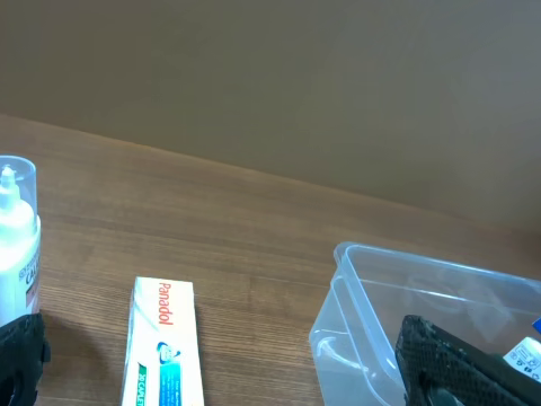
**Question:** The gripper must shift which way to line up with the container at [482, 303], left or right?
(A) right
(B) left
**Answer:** A

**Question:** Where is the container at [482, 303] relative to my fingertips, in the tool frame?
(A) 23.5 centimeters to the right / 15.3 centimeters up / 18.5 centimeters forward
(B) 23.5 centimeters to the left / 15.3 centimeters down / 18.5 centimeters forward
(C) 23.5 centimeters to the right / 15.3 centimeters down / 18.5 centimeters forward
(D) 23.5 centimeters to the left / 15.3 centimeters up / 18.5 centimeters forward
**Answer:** C

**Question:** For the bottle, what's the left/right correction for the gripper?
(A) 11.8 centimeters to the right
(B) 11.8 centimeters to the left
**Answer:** B

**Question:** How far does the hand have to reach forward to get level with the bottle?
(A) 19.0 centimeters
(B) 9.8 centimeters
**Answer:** B

